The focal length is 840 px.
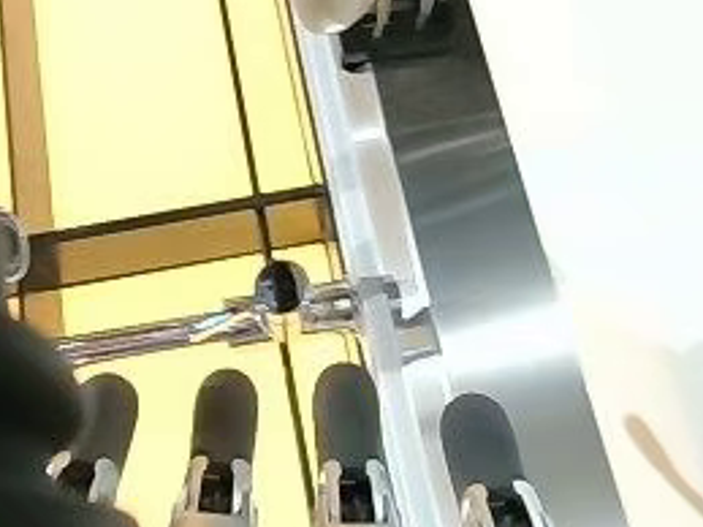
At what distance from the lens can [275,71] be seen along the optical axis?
0.80 metres

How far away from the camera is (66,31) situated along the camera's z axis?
32.31 inches

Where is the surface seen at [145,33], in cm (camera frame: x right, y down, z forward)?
(-20.7, -23.1, 82.3)

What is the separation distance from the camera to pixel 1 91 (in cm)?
79.6

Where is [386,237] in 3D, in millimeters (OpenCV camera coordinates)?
(25, -19, 617)

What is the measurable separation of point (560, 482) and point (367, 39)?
34.0cm

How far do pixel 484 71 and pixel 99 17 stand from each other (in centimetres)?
41.2

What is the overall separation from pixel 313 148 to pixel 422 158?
0.517ft

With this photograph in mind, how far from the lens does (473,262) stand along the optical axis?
602mm

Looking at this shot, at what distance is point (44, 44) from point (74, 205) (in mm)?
181

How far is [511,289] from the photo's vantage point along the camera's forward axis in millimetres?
597

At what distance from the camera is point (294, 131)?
2.564 ft

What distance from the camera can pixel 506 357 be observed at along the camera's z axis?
582 mm

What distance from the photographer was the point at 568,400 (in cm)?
57.4

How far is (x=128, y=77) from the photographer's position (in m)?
0.81

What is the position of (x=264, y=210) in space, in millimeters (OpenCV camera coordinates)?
(-78, -48, 750)
